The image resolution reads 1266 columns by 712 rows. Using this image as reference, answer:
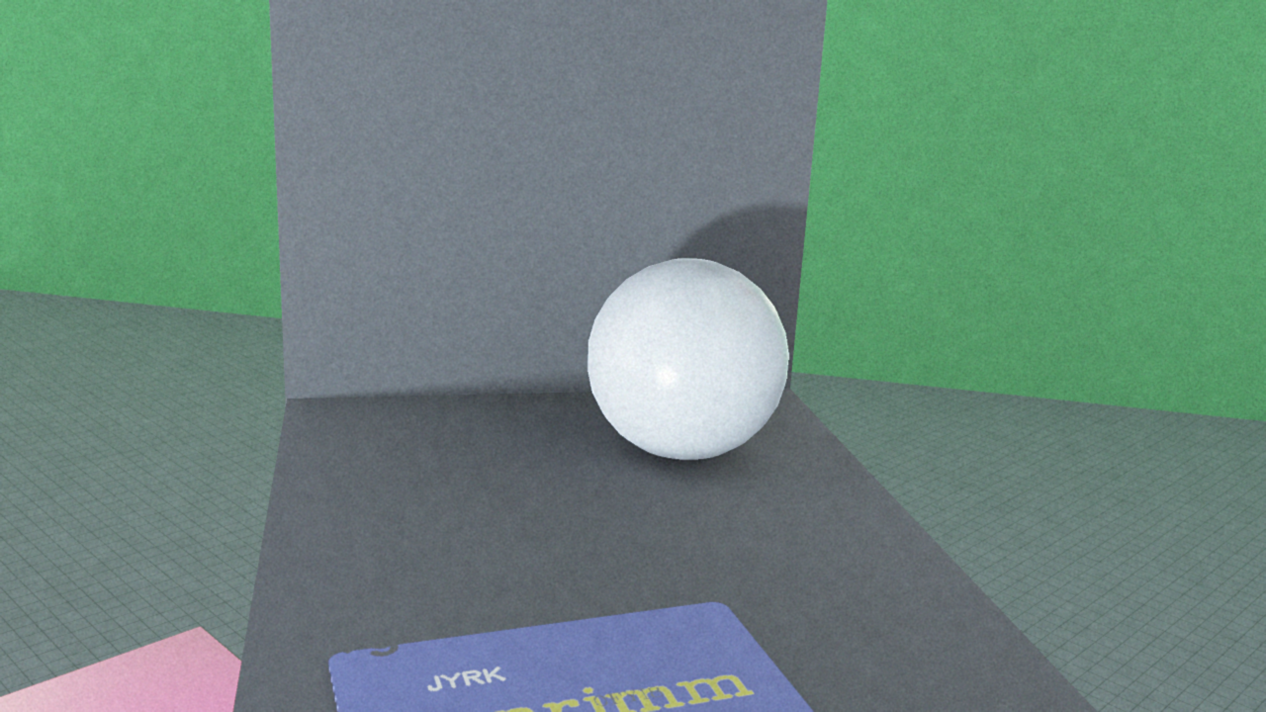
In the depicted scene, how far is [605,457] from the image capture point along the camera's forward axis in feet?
1.143

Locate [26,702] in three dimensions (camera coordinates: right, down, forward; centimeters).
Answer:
(-51.0, 29.1, 102.5)

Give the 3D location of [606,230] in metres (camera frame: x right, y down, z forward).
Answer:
(-0.008, -0.039, 0.384)

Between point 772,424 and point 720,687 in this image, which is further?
point 772,424

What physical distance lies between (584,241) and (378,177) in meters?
0.066

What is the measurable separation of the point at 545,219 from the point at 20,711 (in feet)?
2.838

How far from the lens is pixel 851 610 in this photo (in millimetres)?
272

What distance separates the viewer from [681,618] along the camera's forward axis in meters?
0.264

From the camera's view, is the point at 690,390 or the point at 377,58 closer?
the point at 690,390

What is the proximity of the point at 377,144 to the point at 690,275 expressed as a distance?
105 millimetres

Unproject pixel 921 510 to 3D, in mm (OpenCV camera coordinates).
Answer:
(715, 384, 3030)

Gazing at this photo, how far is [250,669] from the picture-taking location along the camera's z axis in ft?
0.782

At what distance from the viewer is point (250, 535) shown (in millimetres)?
2725

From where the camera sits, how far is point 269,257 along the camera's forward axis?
4231 mm

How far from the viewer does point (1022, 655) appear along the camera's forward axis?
258 mm

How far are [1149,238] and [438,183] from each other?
3706 millimetres

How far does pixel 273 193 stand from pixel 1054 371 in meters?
2.644

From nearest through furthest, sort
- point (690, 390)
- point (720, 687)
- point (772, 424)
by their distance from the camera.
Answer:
point (720, 687), point (690, 390), point (772, 424)

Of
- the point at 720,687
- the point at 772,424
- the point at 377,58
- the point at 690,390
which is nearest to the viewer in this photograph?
the point at 720,687

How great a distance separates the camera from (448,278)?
378mm

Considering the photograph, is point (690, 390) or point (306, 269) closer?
point (690, 390)

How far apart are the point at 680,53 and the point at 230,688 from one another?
0.866 meters

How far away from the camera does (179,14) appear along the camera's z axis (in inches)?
158.55
